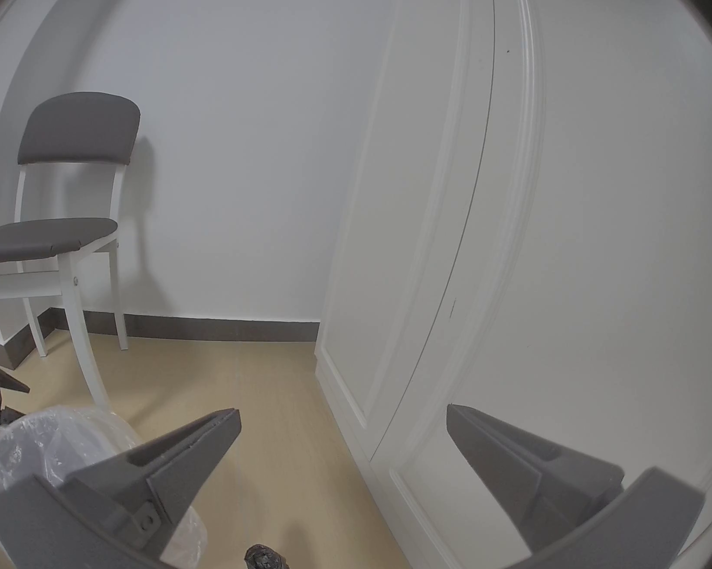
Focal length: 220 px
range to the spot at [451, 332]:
10.3 inches
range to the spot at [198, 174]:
22.2 inches
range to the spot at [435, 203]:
12.0 inches
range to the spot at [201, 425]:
2.4 inches
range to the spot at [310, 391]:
25.4 inches
